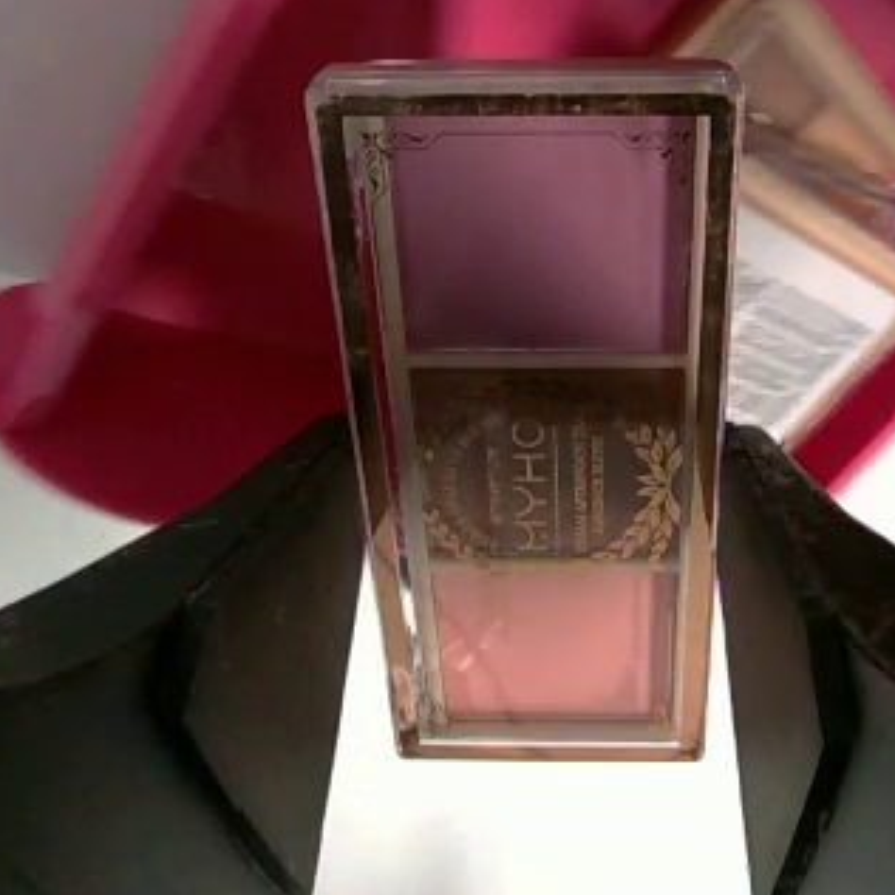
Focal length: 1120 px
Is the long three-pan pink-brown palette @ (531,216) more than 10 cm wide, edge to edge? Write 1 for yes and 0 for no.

0

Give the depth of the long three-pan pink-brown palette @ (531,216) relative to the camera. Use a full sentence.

The range from the camera to the long three-pan pink-brown palette @ (531,216) is 12.6 cm.

